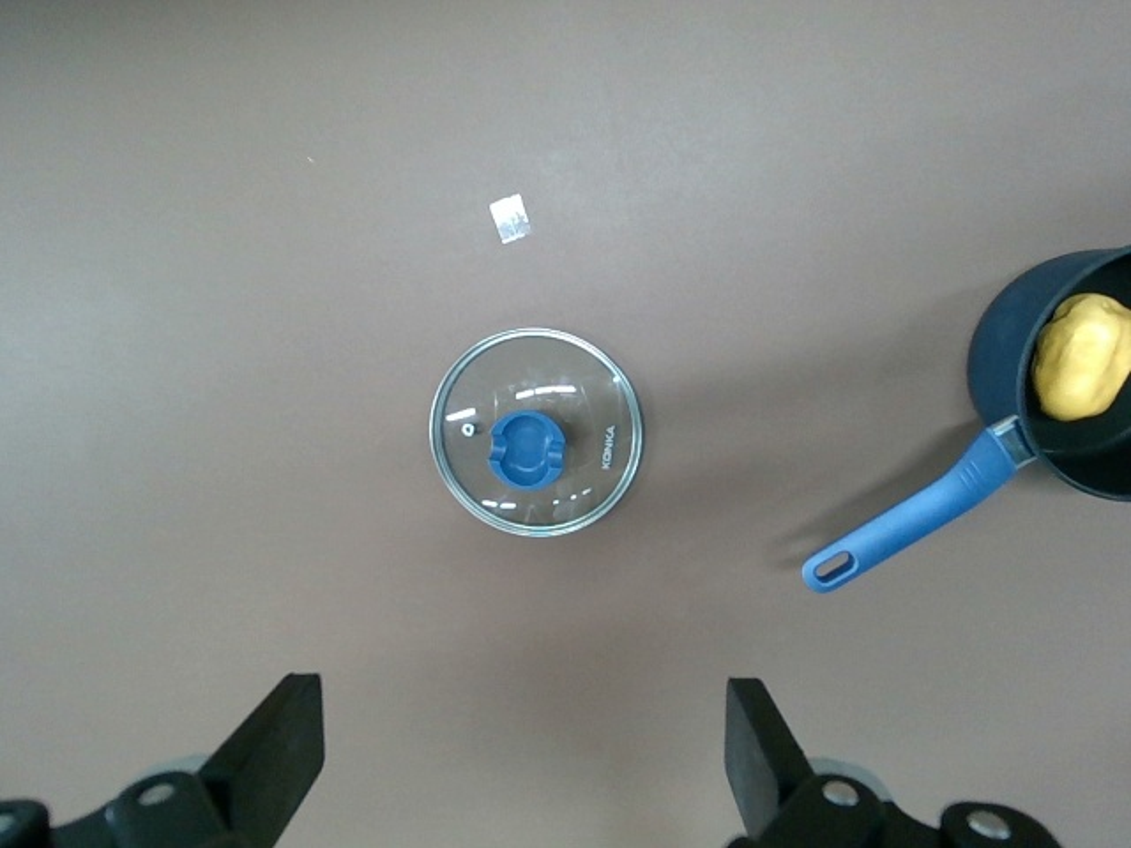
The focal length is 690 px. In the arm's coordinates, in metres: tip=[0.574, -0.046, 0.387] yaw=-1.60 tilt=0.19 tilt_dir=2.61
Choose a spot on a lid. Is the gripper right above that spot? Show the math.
Lid: pixel (536, 454)
Going straight down, the gripper lands at: (602, 386)
Offset right in the picture ≈ -0.047 m
Offset up in the picture ≈ -0.041 m
Picture right, in the arm's axes = (cos(yaw), sin(yaw)) = (cos(-1.60), sin(-1.60)) = (-0.029, -1.000)
Picture up, in the arm's axes = (-sin(yaw), cos(yaw)) = (1.000, -0.029)
Move = offset right × picture right + offset up × picture up = -0.047 × (-0.029, -1.000) + (-0.041) × (1.000, -0.029) = (-0.040, 0.048) m
Goal = tip + move = (0.574, -0.046) + (-0.040, 0.048) = (0.534, 0.002) m
Length of the move = √((-0.040)² + 0.048²) = 0.062 m
Lined up (within 0.02 m)? 0.062 ≥ 0.02, so no
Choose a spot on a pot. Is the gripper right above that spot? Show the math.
Pot: pixel (1008, 354)
Going straight down, the gripper lands at: (602, 386)
Offset right in the picture ≈ 0.274 m
Offset up in the picture ≈ 0.034 m
Picture right, in the arm's axes = (cos(yaw), sin(yaw)) = (cos(-1.60), sin(-1.60)) = (-0.029, -1.000)
Picture up, in the arm's axes = (-sin(yaw), cos(yaw)) = (1.000, -0.029)
Move = offset right × picture right + offset up × picture up = 0.274 × (-0.029, -1.000) + 0.034 × (1.000, -0.029) = (0.026, -0.275) m
Goal = tip + move = (0.574, -0.046) + (0.026, -0.275) = (0.600, -0.321) m
Length of the move = √(0.026² + (-0.275)²) = 0.276 m
Lined up (within 0.02 m)? 0.276 ≥ 0.02, so no
